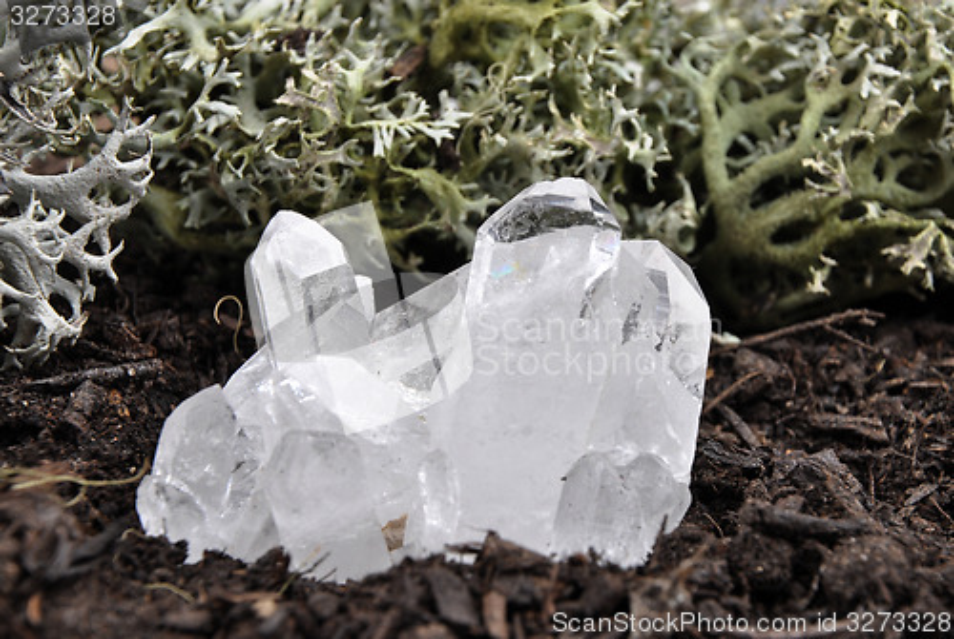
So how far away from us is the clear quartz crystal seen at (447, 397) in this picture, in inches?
Around 5.6 in.

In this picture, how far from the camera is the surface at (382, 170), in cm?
18.8 cm.

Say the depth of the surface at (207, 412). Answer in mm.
148 mm, roughly.

